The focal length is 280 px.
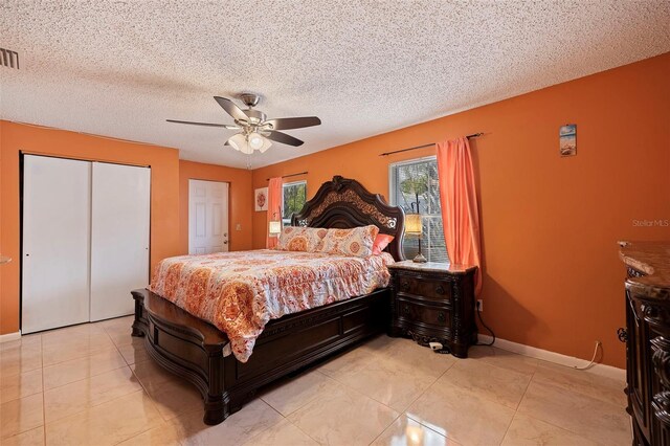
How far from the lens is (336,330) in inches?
106

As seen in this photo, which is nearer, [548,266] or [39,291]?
[548,266]

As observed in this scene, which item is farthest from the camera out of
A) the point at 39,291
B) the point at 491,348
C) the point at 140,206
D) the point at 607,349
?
the point at 140,206

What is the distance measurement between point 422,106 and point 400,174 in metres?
1.00

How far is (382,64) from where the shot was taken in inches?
87.2

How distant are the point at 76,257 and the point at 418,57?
14.9 ft

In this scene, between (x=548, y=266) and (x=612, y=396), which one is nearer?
(x=612, y=396)

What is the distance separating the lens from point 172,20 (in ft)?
5.63

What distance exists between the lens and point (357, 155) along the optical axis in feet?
13.7

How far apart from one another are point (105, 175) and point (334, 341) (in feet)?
12.4

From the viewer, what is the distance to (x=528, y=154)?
269 centimetres

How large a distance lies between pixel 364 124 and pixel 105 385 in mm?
3550

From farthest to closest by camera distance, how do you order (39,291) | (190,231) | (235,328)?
(190,231), (39,291), (235,328)

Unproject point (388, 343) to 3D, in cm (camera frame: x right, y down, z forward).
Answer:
(56, 127, 297)

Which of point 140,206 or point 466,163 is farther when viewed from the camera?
point 140,206

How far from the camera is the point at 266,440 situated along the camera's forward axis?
5.40 ft

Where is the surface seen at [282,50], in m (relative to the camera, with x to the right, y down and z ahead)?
(-0.38, -1.23, 2.02)

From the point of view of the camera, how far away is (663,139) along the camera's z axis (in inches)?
82.0

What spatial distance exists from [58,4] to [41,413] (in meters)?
2.54

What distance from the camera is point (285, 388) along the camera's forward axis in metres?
2.17

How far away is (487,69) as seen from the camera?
7.57 ft

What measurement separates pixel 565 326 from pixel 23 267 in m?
5.73

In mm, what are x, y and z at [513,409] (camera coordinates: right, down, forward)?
(1188, 1243, 1884)
